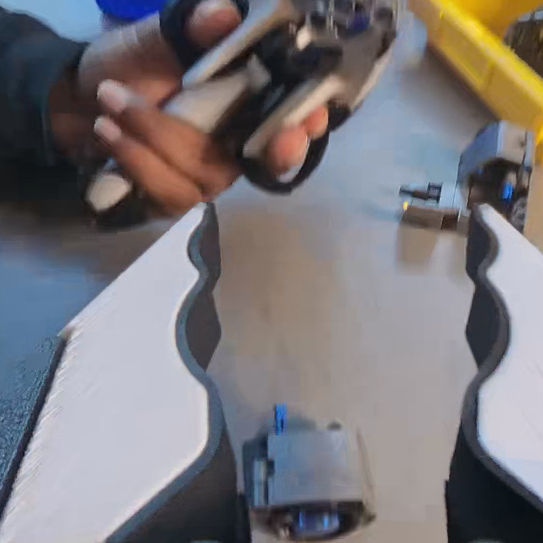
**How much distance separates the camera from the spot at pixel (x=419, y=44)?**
The camera is 45.1 cm from the spot at pixel (x=419, y=44).

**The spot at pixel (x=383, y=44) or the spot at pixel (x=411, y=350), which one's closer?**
Should be the spot at pixel (x=383, y=44).

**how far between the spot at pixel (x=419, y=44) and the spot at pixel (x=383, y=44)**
Best guess: 32.8 cm.

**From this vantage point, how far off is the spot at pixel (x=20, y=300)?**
Maybe 29.1 cm.

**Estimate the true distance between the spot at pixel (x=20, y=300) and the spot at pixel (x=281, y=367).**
That's roughly 13.6 cm.

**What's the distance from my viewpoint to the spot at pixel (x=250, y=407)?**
Its depth is about 24.0 cm.

